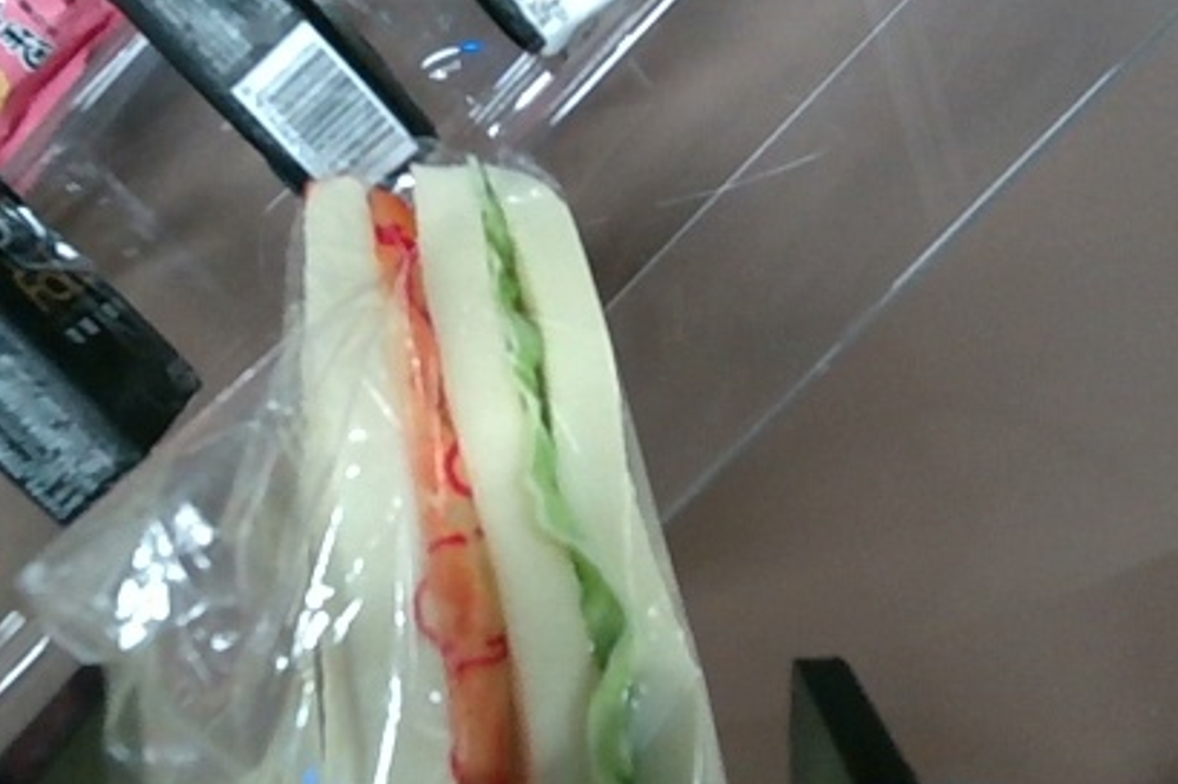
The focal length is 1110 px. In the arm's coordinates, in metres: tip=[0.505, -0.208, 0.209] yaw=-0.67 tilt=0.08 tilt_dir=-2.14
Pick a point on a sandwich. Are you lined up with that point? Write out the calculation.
Sandwich: pixel (522, 776)
Spot straight below the gripper: (475, 671)
Error right in the image ≈ 0.006 m
Error up in the image ≈ -0.012 m
Image right, in the arm's axes = (cos(yaw), sin(yaw)) = (cos(-0.67), sin(-0.67)) = (0.784, -0.621)
Image up, in the arm's axes = (-sin(yaw), cos(yaw)) = (0.621, 0.784)
Move = error right * image right + error up * image up = 0.006 * (0.784, -0.621) + (-0.012) * (0.621, 0.784) = (-0.003, -0.013) m
New position = tip + move = (0.505, -0.208) + (-0.003, -0.013) = (0.502, -0.221) m
Distance to move = sqrt((-0.003)^2 + (-0.013)^2) = 0.013 m
Lined up (within 0.02 m)? 0.013 < 0.02, so yes
